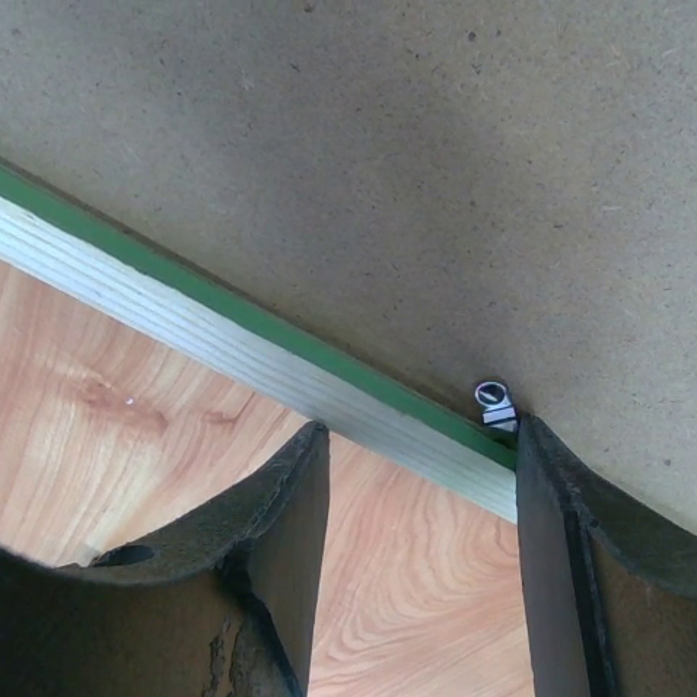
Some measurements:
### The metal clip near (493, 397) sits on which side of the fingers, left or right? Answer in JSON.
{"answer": "right"}

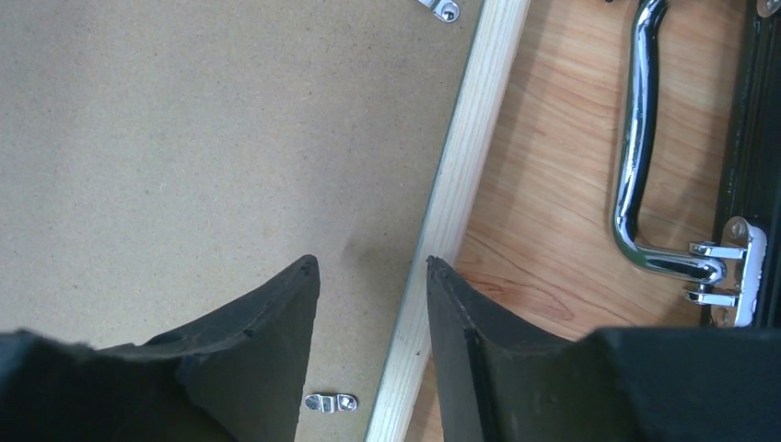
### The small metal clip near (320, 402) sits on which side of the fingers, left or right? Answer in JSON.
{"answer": "left"}

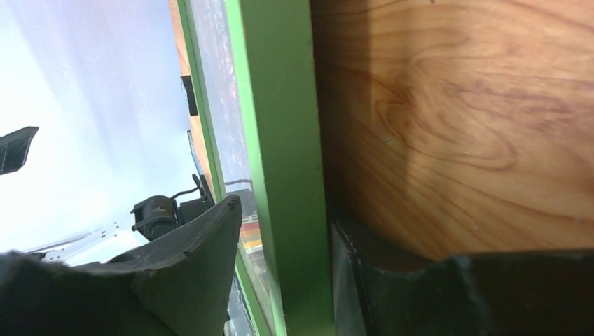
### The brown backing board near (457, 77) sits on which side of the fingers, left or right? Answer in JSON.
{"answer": "right"}

